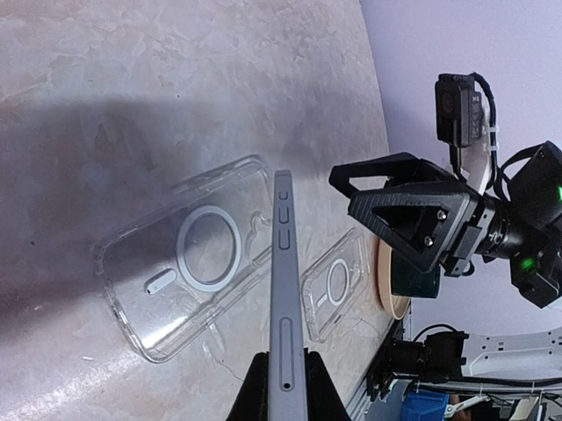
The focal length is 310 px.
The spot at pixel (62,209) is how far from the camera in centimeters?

around 11.9 cm

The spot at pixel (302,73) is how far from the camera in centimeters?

around 30.6 cm

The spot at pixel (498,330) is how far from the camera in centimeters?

around 57.4 cm

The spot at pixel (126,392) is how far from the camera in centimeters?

around 13.4 cm

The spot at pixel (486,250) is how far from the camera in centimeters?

around 23.3 cm

